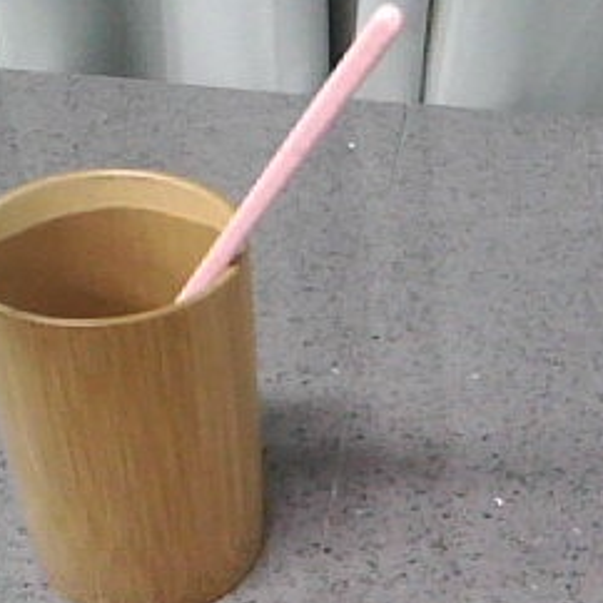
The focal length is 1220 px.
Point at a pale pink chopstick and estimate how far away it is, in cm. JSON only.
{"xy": [295, 145], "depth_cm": 31.8}
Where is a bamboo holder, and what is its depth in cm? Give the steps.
Location: (115, 397)
Edges: (2, 427), (256, 356)
Size in the image = √((256 − 2)² + (427 − 356)²) = 264 px
Real size ≈ 7.7 cm
Distance from the camera = focal length × real size ÷ size in the image = 1220 × 7.7 ÷ 264 = 35.6 cm
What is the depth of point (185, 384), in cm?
35.2
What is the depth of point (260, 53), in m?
0.682
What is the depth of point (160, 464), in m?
0.366
